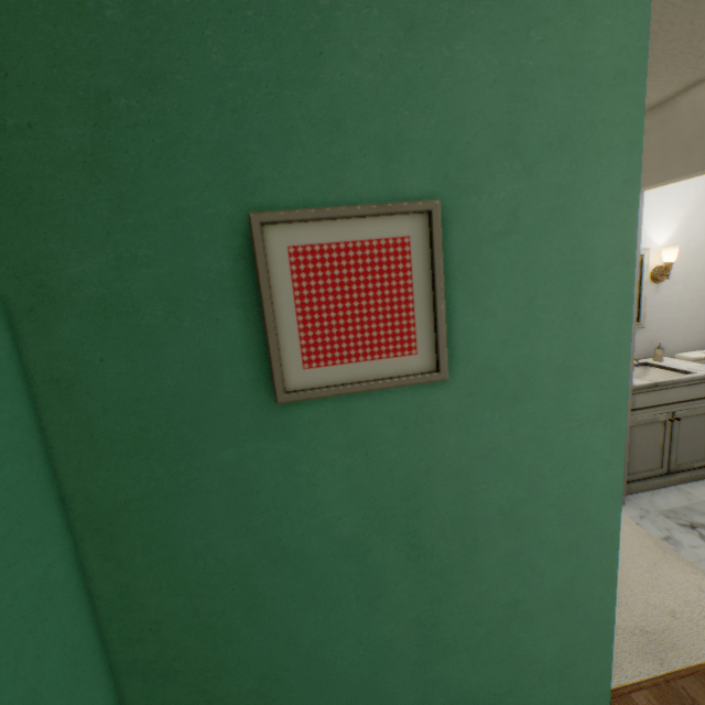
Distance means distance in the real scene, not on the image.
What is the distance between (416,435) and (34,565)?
715 millimetres

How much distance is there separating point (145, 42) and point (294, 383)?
609mm

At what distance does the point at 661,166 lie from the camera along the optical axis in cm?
188

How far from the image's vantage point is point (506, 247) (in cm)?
72

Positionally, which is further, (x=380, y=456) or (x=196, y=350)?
(x=380, y=456)

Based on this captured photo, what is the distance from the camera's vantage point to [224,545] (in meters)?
0.74

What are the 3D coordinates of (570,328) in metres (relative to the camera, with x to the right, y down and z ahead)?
(0.48, -0.05, 0.77)

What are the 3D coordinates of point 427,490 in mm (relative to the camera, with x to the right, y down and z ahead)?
(169, 310, 791)

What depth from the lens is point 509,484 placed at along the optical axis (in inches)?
32.3

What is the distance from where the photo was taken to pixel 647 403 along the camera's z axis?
2.52 meters

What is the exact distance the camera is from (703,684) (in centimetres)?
144

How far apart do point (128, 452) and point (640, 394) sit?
10.1ft

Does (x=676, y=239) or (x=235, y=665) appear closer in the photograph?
(x=235, y=665)

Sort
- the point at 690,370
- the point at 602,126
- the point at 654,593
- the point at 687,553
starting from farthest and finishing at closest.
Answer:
the point at 690,370
the point at 687,553
the point at 654,593
the point at 602,126

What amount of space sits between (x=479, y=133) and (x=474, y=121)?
0.08 ft

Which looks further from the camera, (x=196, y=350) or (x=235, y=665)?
(x=235, y=665)

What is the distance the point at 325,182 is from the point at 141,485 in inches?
26.6

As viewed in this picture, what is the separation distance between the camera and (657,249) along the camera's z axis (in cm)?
286

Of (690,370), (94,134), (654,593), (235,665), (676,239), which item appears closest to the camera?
(94,134)

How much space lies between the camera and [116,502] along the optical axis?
69 centimetres

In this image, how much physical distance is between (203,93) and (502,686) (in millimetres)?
1508

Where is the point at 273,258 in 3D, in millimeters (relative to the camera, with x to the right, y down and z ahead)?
(-143, -171, 641)

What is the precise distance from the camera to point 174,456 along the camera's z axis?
688 mm
